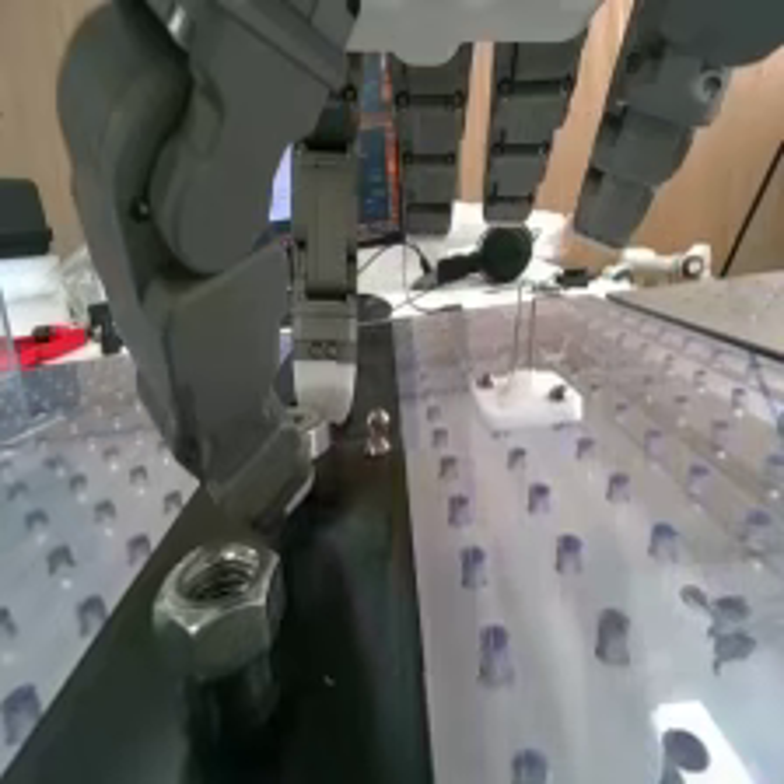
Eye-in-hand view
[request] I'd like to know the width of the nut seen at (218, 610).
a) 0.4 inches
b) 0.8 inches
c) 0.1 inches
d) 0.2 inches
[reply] b
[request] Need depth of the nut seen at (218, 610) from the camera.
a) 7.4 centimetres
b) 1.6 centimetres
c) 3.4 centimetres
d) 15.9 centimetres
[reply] a
